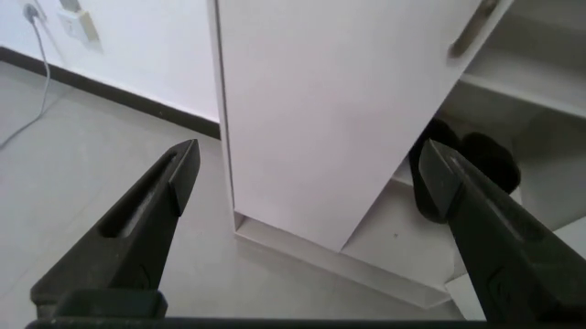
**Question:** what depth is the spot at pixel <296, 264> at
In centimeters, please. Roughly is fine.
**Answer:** 79cm.

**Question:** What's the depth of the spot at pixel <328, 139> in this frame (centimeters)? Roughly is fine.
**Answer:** 42cm.

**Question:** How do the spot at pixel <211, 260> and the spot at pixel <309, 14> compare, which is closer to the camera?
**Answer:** The spot at pixel <309, 14>.

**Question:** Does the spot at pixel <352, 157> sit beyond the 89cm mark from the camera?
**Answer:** No.

